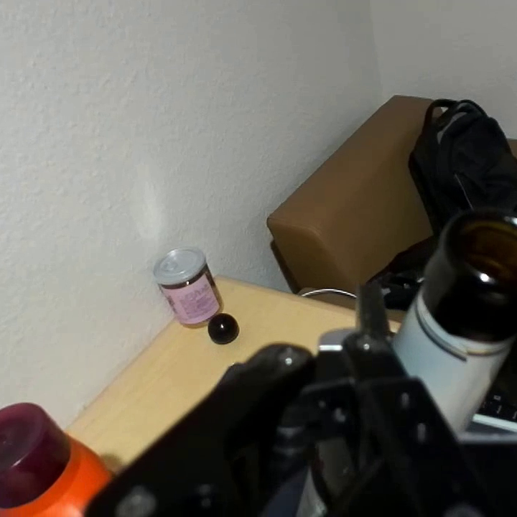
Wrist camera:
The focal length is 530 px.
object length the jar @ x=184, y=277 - 131 millimetres.
